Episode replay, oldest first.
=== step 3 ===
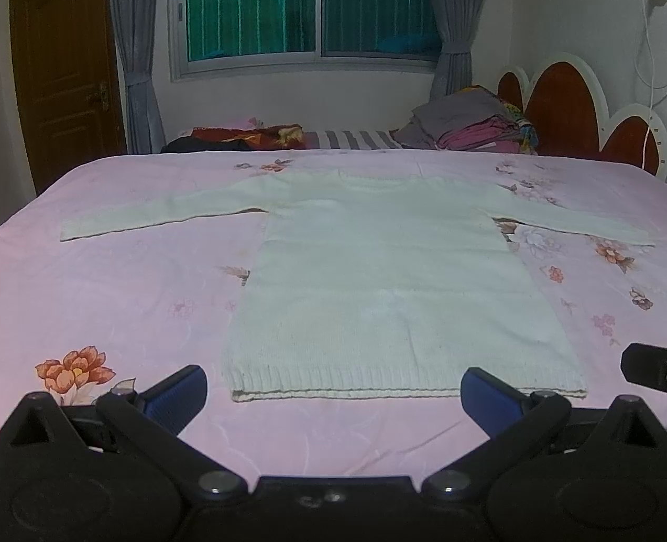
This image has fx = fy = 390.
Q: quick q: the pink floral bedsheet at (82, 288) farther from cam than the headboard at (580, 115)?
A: no
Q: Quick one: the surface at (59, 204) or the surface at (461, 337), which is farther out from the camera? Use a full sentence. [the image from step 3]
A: Checking the surface at (461, 337) against the surface at (59, 204), the farther from the camera turns out to be the surface at (59, 204).
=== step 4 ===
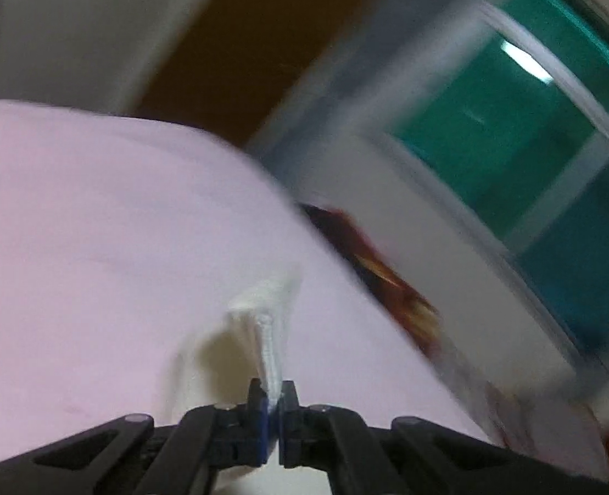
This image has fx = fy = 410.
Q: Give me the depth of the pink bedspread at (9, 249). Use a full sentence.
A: The estimated depth of the pink bedspread at (9, 249) from the camera is 16.3 centimetres.
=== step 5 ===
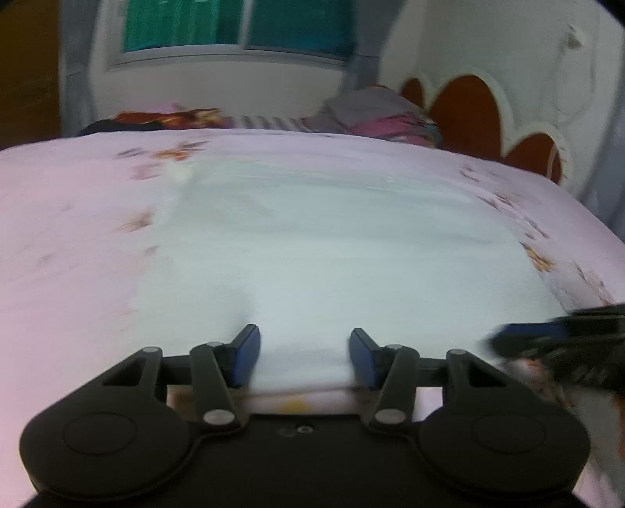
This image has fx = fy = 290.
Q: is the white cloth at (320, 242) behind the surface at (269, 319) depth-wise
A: yes
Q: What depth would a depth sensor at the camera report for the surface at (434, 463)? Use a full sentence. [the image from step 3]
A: The camera is separated from the surface at (434, 463) by 25.2 centimetres.
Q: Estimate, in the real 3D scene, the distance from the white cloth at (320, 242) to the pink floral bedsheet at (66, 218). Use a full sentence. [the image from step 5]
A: The segment joining the white cloth at (320, 242) and the pink floral bedsheet at (66, 218) has a length of 24.3 centimetres.
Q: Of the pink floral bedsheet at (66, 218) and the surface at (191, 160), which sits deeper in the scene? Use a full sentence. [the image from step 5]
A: Of the pink floral bedsheet at (66, 218) and the surface at (191, 160), the one farther from the camera is the surface at (191, 160).
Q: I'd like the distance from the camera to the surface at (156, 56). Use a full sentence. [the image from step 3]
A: Relative to the camera, the surface at (156, 56) sits at a depth of 181.6 centimetres.
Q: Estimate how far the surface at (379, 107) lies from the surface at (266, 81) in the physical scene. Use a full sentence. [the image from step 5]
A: From the surface at (266, 81) to the surface at (379, 107) it is 72.8 centimetres.
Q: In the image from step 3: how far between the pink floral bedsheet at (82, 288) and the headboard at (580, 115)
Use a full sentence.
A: The actual distance between the pink floral bedsheet at (82, 288) and the headboard at (580, 115) is close to 182.8 centimetres.
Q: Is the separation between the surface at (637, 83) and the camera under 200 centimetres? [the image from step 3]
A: yes
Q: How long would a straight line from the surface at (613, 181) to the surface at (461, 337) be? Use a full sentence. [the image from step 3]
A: The direct distance between the surface at (613, 181) and the surface at (461, 337) works out to 83.8 centimetres.
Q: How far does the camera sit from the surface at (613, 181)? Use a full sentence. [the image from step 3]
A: The camera is separated from the surface at (613, 181) by 82.4 centimetres.
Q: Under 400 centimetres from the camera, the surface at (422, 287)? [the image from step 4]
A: yes
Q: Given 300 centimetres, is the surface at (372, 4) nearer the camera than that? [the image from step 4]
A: yes
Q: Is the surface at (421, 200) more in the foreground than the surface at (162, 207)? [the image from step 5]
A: no
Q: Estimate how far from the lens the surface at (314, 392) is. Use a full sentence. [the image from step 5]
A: Measured from the camera, the surface at (314, 392) is 13.6 centimetres away.
